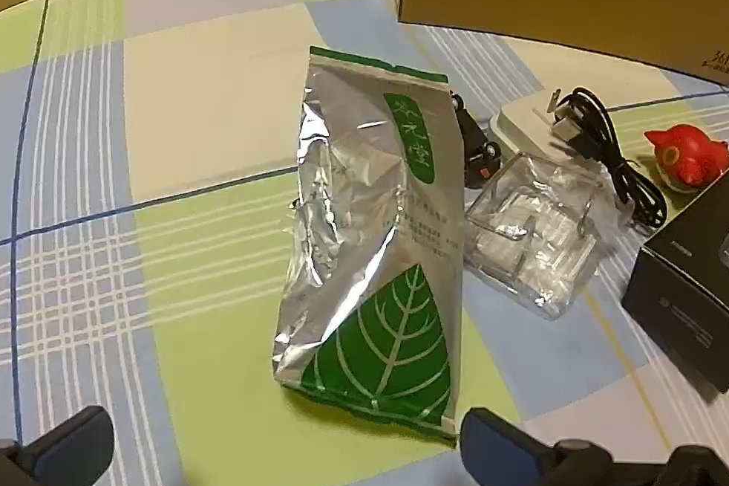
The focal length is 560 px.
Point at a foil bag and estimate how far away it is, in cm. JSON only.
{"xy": [370, 267], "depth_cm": 21.7}
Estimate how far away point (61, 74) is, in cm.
36.0
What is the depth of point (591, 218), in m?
0.276
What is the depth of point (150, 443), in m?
0.224
